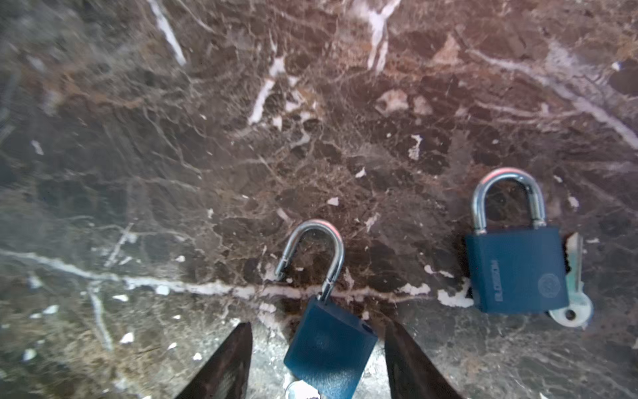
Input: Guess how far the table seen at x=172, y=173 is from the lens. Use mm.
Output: 132
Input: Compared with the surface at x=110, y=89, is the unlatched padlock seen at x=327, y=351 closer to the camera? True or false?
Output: True
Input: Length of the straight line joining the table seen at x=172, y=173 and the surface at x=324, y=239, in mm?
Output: 97
